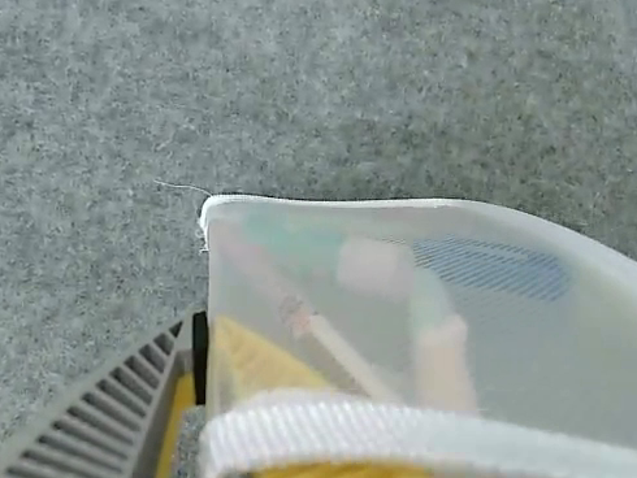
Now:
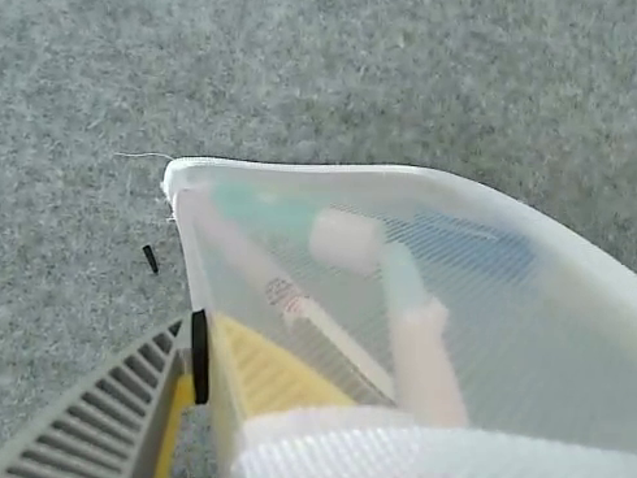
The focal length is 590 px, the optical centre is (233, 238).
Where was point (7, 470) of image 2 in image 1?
on the gripper
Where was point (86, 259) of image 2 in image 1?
[153, 274]
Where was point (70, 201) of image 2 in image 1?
[139, 219]
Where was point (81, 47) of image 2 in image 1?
[151, 70]
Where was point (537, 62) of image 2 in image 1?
[603, 81]
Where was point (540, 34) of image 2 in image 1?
[607, 51]
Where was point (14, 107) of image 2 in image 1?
[89, 129]
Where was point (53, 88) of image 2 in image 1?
[125, 111]
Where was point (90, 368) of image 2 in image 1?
hidden
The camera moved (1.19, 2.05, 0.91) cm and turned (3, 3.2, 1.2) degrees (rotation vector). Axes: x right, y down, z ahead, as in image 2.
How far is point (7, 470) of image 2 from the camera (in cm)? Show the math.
In image 1: it moves with the camera, so can't triangulate
Estimated depth ≈ 8.2 cm
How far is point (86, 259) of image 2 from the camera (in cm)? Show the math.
In image 1: (153, 274)
Lens distortion: small
With the camera's turn undone = (153, 274) rotated by (-3, -3.2, -1.2) degrees = (120, 308)
Shift in y = 308 - 259 = 49 px
Pixels from centre = 308 - 238 = 70 px
Depth = (focal length · move down - pixels from centre · move ahead) / shift = (590 · 2.05 - 70 · 0.91) / 49 = (1209.5 - 63.7) / 49 = 1145.8 / 49 = 23.4 cm
